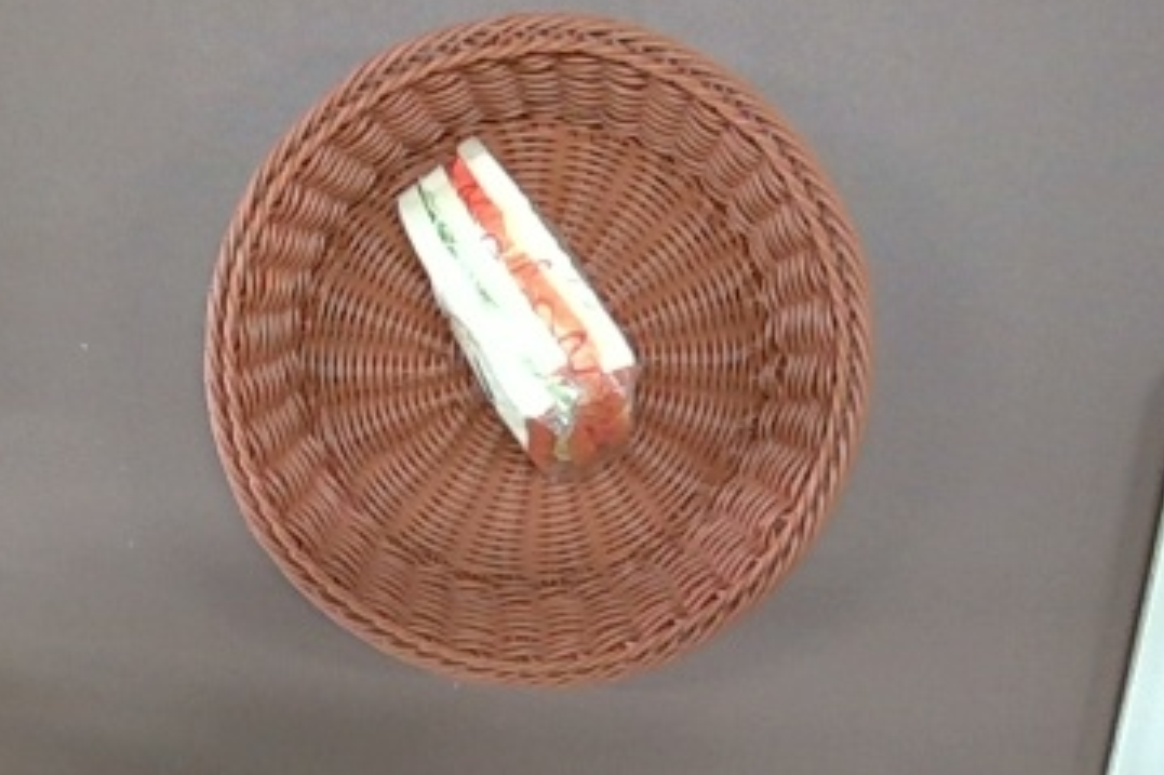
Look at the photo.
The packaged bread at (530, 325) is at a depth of 495mm.
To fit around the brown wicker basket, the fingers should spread 288mm.
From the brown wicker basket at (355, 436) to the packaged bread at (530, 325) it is 139mm.
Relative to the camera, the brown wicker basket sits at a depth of 605mm.
